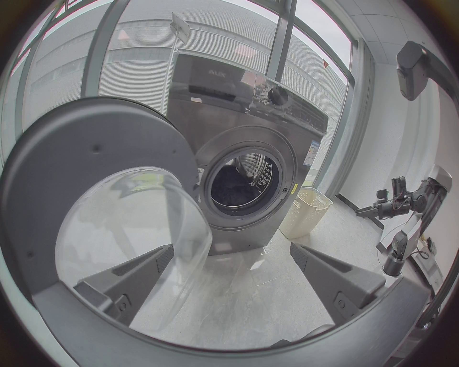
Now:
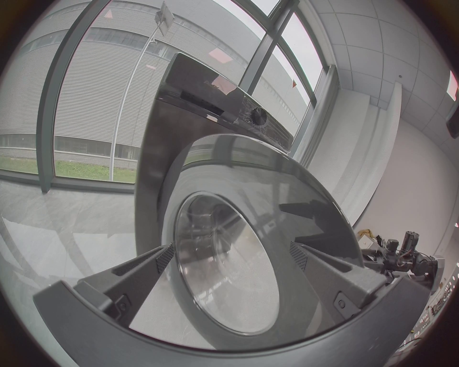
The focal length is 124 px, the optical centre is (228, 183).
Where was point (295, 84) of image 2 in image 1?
[326, 63]
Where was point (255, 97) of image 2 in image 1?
[285, 82]
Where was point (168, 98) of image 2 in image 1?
[179, 95]
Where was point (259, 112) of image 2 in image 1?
[277, 91]
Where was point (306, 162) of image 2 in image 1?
[355, 149]
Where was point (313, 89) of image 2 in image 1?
[348, 67]
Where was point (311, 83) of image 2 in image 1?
[344, 62]
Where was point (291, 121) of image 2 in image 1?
[332, 105]
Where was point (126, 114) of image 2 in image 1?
hidden
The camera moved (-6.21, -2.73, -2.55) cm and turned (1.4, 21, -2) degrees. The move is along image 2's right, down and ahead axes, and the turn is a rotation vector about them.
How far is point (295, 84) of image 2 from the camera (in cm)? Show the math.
Match in image 1: (326, 63)
Lens distortion: too large to triangulate
Depth ~ 131.6 cm
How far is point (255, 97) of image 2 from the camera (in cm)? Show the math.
Match in image 1: (285, 82)
Lens distortion: too large to triangulate
Depth ~ 111.0 cm
